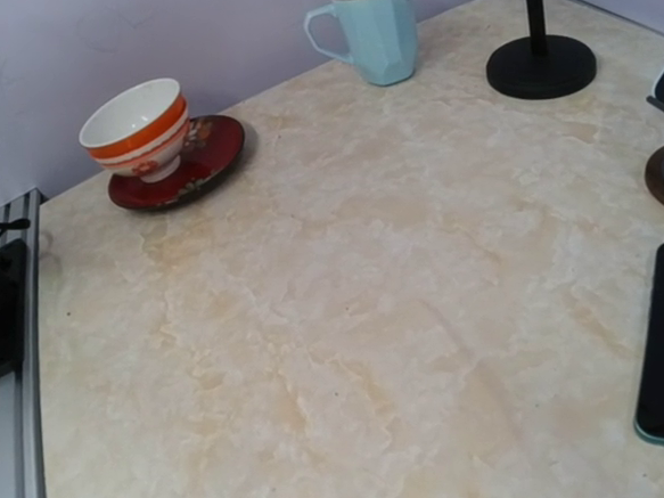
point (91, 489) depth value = 0.357 m
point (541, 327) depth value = 0.355 m
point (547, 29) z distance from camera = 0.633 m
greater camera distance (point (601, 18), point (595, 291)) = point (601, 18)
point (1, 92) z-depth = 0.625 m
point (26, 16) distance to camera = 0.590 m
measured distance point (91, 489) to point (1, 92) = 0.497 m
